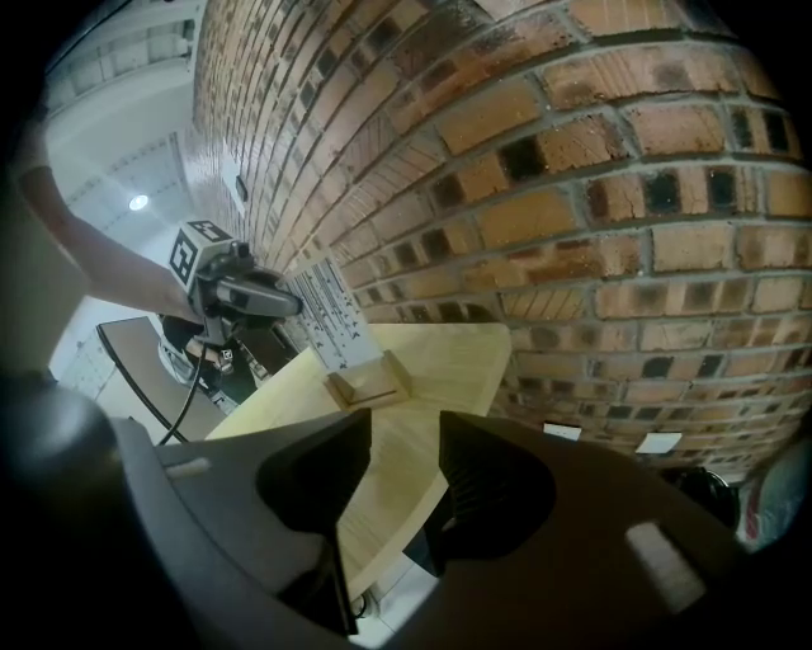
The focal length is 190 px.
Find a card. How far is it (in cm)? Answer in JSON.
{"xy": [325, 310], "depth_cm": 21.4}
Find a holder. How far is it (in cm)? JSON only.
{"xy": [371, 377], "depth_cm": 25.2}
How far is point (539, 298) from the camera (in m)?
0.230
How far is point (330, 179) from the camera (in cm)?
30.8
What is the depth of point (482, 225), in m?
0.220
